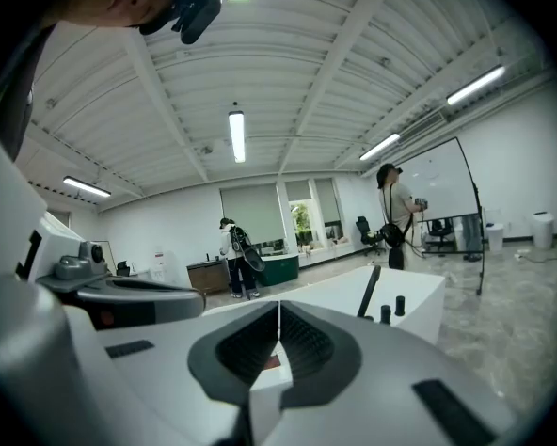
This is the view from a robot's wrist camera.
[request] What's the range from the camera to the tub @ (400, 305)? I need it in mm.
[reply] Depth: 428 millimeters.
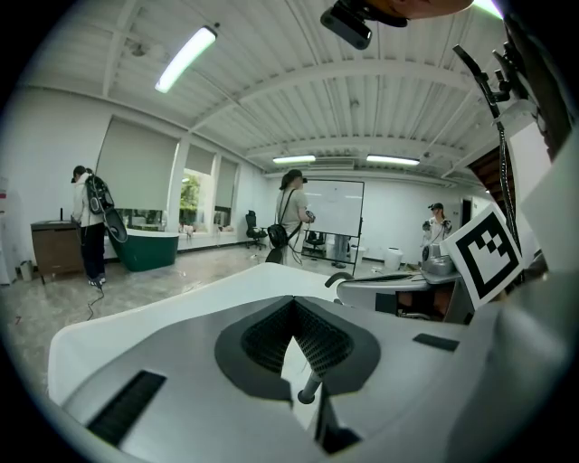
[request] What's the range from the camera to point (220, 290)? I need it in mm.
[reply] Depth: 724 millimeters.
